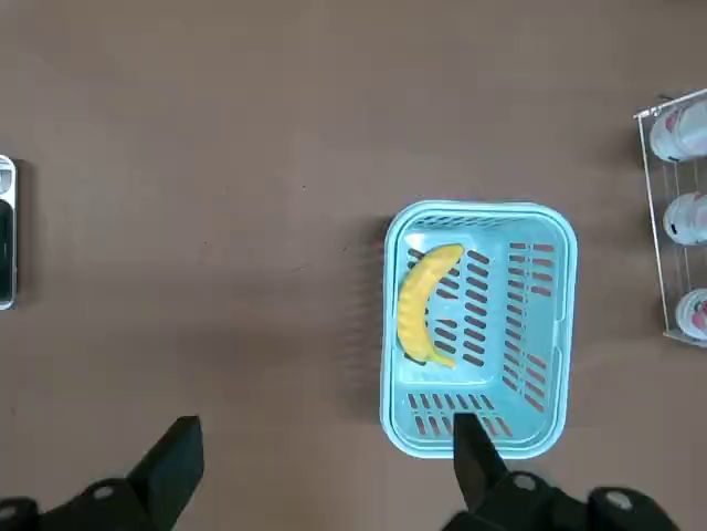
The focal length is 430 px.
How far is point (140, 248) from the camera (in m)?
0.58
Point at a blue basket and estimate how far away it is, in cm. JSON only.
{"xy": [502, 309], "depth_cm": 59.5}
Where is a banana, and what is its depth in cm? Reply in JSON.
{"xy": [421, 281], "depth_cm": 55.8}
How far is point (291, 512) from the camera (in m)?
0.61
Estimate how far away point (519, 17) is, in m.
0.57
